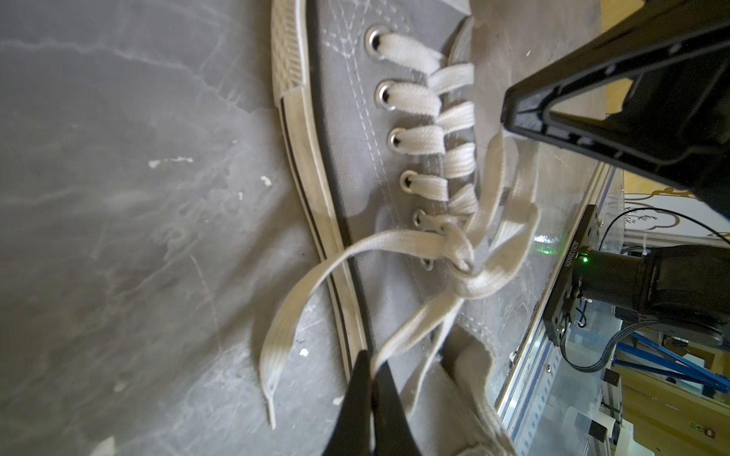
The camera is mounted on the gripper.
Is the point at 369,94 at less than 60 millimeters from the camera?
No

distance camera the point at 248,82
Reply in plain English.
It's roughly 97 millimeters from the lens.

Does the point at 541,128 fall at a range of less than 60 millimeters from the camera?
No

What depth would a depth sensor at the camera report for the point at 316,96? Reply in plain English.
Depth: 87 millimeters.

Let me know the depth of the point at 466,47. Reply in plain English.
The camera is 103 millimeters from the point at 466,47.

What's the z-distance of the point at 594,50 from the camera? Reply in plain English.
Close to 93 millimeters.

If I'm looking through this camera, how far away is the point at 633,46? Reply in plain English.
It's 86 millimeters away.

